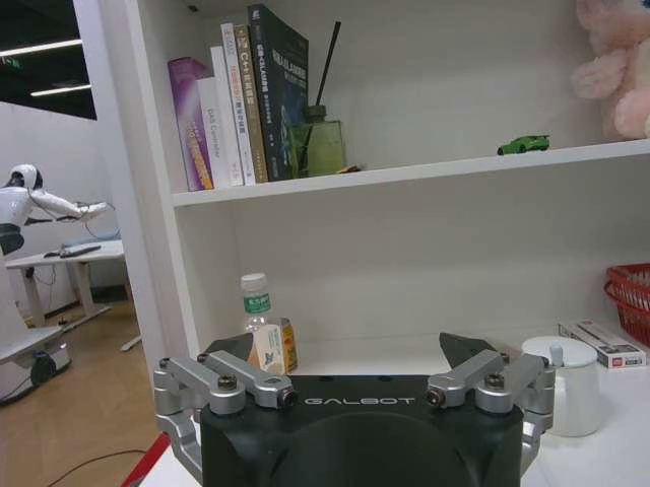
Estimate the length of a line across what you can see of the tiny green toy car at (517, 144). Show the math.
Actual span: about 7.2 cm
Endpoints: (499, 147), (549, 141)
Span in pixels = sqrt((549 - 499)^2 + (147 - 141)^2) = 50 px
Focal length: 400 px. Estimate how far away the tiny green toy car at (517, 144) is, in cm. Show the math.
Distance from the camera = focal length * actual span / span in pixels = 400 * 7.2 / 50 = 57.6 cm
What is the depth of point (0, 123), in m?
3.728
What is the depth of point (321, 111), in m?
0.662
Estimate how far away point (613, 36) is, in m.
0.614
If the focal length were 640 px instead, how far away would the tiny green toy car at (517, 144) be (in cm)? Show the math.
Distance from the camera = focal length * actual span / span in pixels = 640 * 7.2 / 50 = 92.2 cm
